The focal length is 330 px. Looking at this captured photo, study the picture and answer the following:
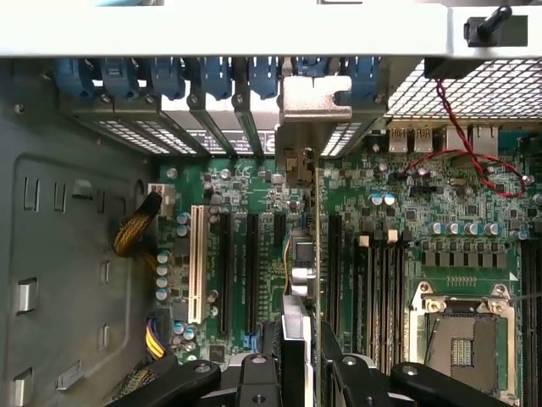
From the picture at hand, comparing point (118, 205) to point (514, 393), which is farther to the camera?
point (514, 393)

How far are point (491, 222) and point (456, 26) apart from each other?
19.3 centimetres

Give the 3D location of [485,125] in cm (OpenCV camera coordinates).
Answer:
(14.5, -5.6, 22.2)

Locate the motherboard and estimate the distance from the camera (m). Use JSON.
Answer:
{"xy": [457, 194], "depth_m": 0.252}

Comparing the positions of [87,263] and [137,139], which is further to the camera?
[137,139]

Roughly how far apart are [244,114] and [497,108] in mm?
154

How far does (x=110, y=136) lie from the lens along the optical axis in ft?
0.620

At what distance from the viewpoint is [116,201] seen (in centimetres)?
21.3

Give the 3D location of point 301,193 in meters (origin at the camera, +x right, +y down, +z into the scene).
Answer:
(0.024, -0.011, 0.257)

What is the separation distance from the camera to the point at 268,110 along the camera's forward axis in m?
0.155

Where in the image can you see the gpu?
(304, 263)

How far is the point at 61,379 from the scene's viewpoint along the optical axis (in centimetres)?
16.2

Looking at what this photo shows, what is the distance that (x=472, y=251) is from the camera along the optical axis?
0.249m

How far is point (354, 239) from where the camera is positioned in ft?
0.832

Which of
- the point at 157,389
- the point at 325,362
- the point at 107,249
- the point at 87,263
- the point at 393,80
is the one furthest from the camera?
the point at 107,249

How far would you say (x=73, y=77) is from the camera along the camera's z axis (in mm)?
138

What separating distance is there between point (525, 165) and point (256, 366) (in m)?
0.263

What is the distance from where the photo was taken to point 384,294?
0.810 feet

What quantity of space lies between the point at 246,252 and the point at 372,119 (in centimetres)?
13.9
